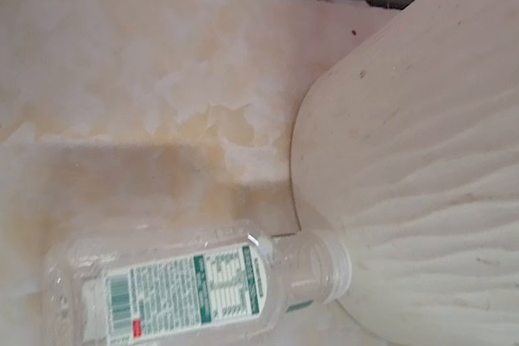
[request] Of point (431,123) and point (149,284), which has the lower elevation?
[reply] point (149,284)
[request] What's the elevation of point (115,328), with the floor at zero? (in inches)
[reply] 2.4 inches
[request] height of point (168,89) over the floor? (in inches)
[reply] 0.0 inches
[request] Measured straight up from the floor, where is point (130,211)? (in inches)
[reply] 0.0 inches
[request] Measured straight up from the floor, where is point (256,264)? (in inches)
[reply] 2.3 inches
